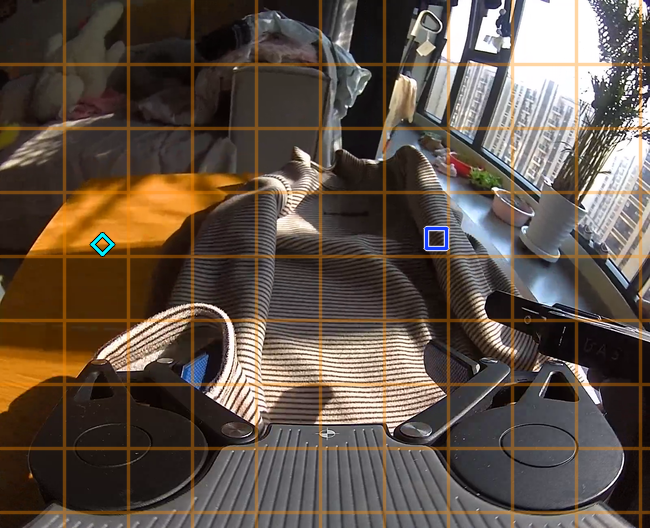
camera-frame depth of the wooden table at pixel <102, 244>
Roughly 9.8 inches.
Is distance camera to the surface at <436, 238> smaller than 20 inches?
yes
